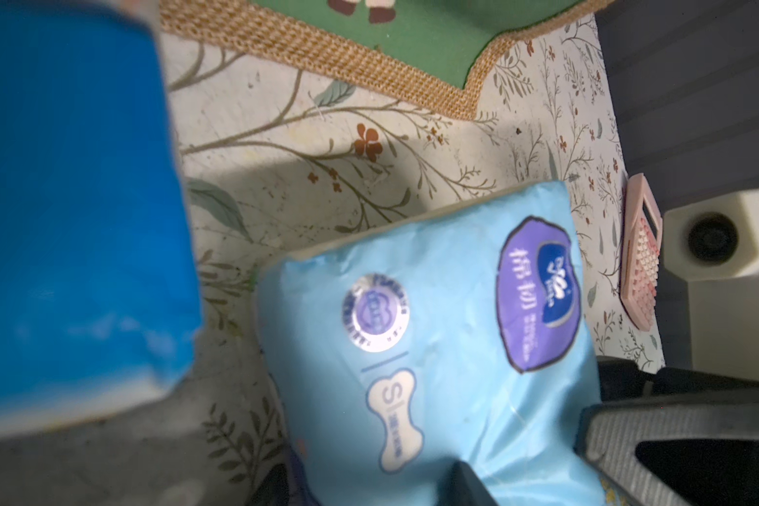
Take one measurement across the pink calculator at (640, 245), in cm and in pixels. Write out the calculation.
Physical span ≈ 16.0 cm
Edges: (636, 326), (645, 179)
Apparent span = √((645 - 636)² + (326 - 179)²) = 147 px
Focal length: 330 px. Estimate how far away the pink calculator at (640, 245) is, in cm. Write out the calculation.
Depth = focal length × physical span / apparent span = 330 × 16.0 / 147 = 35.9 cm
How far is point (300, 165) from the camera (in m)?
0.121
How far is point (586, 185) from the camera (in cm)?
30.7
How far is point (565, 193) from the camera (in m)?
0.109
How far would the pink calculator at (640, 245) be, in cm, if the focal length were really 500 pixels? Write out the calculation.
Depth = focal length × physical span / apparent span = 500 × 16.0 / 147 = 54.4 cm
